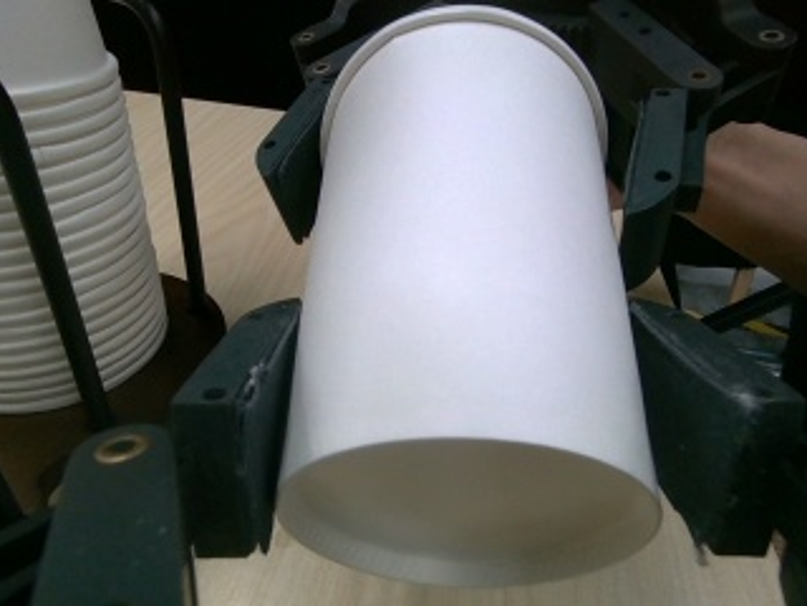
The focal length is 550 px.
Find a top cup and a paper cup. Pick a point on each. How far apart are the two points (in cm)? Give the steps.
Top cup: at (36, 39), depth ≈ 13.3 cm
Paper cup: at (470, 465), depth ≈ 6.4 cm
Difference in the image plane ≈ 13.0 cm
Depth difference = 13.3 − 6.4 = 6.9 cm
Distance = √(difference in the image plane² + depth difference²) = √(13.0² + 6.9²) = 14.7 cm
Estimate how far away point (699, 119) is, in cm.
12.3
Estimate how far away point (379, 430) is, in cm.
6.2
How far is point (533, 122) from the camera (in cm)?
8.8
